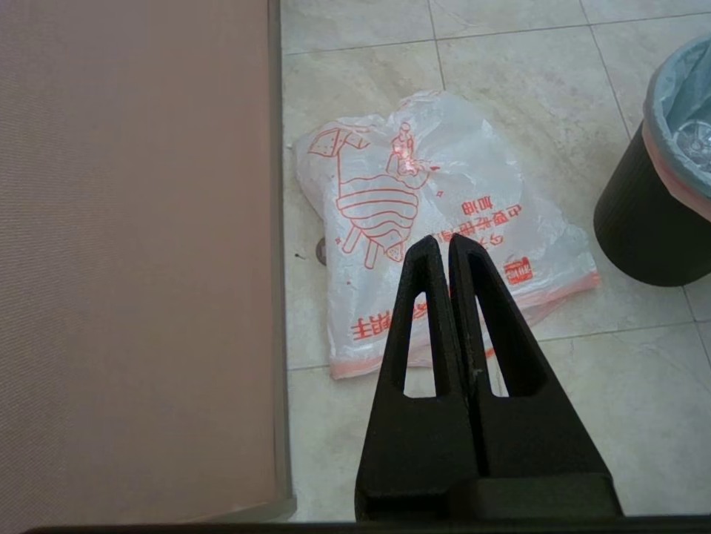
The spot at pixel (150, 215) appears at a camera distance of 39 centimetres.
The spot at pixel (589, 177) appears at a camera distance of 81 centimetres.
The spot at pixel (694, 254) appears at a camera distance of 59 centimetres.
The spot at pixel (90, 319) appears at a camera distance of 32 centimetres.
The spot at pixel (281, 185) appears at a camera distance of 83 centimetres.
